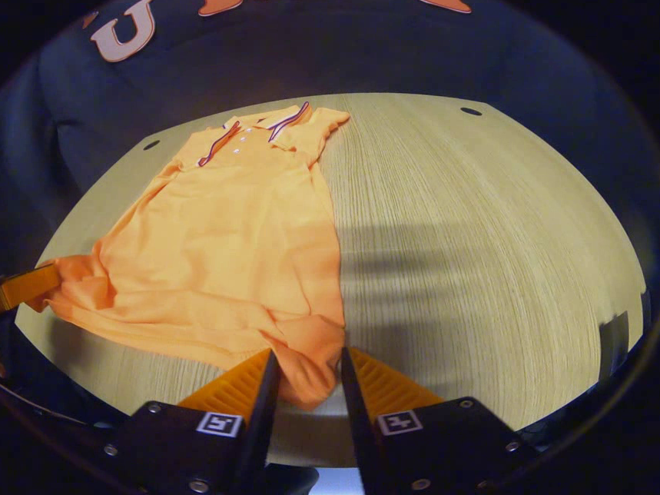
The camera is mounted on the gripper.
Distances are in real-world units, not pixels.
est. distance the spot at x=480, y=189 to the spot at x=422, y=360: 21 centimeters
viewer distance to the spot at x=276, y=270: 18 centimeters
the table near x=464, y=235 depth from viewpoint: 20 centimeters
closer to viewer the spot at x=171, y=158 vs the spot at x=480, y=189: The spot at x=480, y=189
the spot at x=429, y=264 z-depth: 18 centimeters
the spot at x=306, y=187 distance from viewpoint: 24 centimeters
